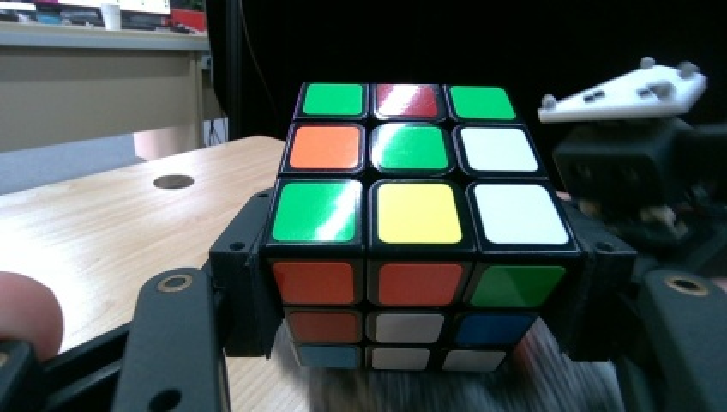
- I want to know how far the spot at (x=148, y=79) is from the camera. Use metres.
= 1.598
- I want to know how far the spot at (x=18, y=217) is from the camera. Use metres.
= 0.369
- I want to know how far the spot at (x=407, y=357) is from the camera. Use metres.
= 0.101
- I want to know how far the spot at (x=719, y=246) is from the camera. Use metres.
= 0.135
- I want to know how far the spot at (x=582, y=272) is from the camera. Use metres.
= 0.068
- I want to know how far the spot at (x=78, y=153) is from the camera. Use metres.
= 1.501
